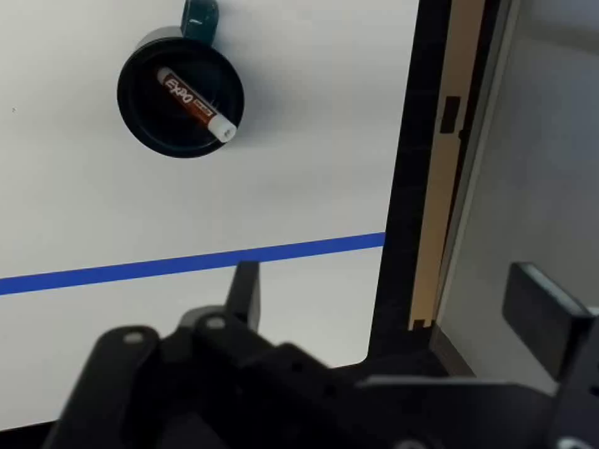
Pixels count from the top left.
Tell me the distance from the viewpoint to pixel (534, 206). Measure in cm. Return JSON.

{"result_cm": 123.5}

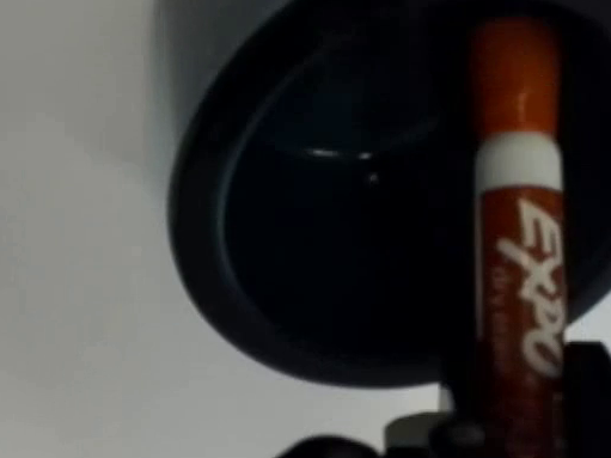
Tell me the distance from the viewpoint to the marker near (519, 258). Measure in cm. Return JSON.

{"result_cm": 15.1}

